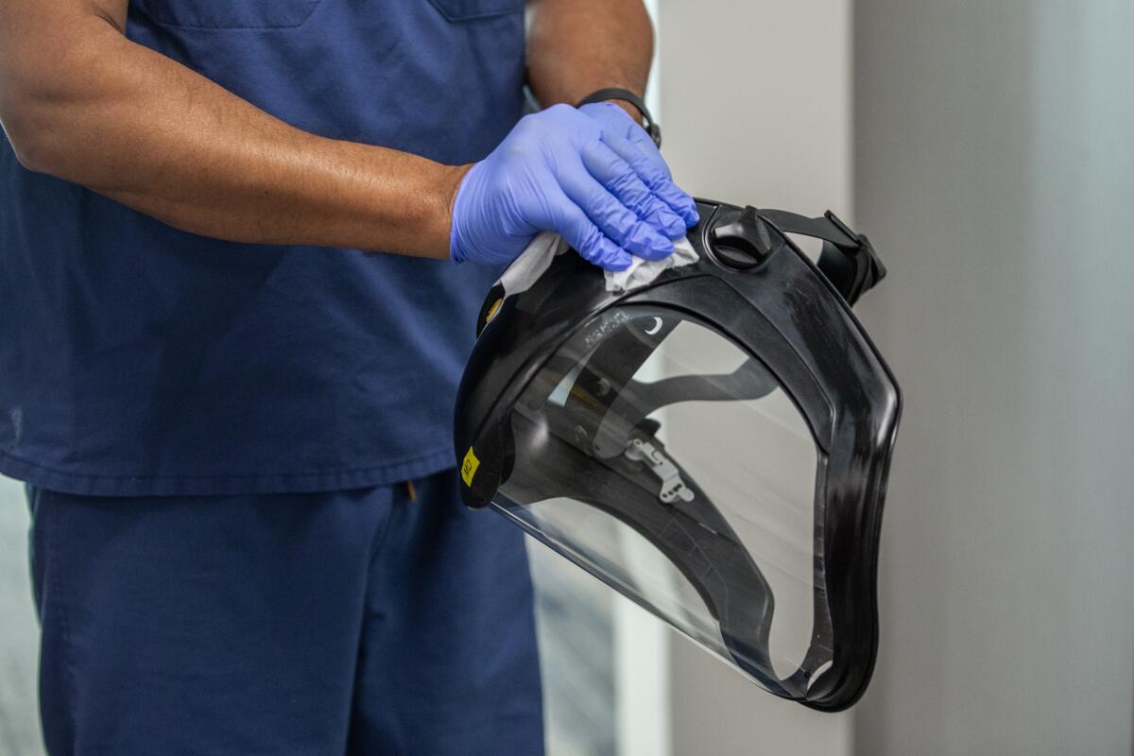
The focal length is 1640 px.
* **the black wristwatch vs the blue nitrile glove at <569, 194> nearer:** blue nitrile glove
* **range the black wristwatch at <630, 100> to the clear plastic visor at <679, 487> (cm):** 34.9
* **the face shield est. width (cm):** 29.2
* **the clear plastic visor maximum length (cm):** 29.2
